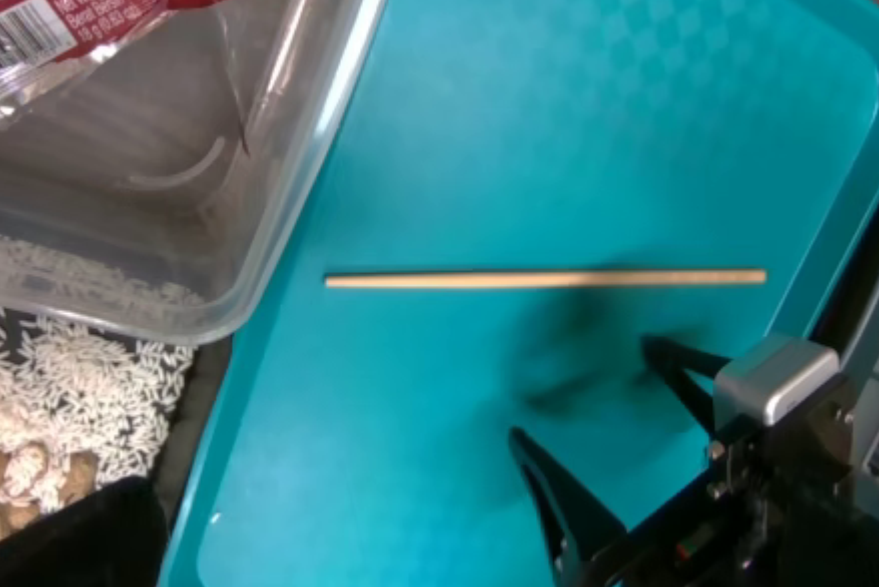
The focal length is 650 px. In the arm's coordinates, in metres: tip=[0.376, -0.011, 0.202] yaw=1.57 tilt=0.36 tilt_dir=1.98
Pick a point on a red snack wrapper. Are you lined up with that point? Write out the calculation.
Red snack wrapper: pixel (55, 3)
Where the gripper would land: (317, 217)
Error right in the image ≈ -0.080 m
Error up in the image ≈ 0.081 m
Image right, in the arm's axes = (cos(yaw), sin(yaw)) = (cos(1.57), sin(1.57)) = (0.001, 1.000)
Image up, in the arm's axes = (-sin(yaw), cos(yaw)) = (-1.000, 0.001)
Move = error right · image right + error up · image up = -0.080 · (0.001, 1.000) + 0.081 · (-1.000, 0.001) = (-0.081, -0.080) m
New position = tip + move = (0.376, -0.011) + (-0.081, -0.080) = (0.295, -0.091) m
Length of the move = √((-0.081)² + (-0.080)²) = 0.114 m
Lined up (within 0.02 m)? 0.114 ≥ 0.02, so no
